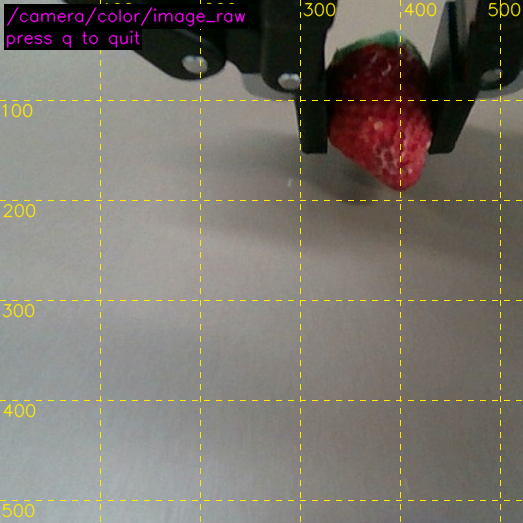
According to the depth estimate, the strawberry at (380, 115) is 5.4 in from the camera.
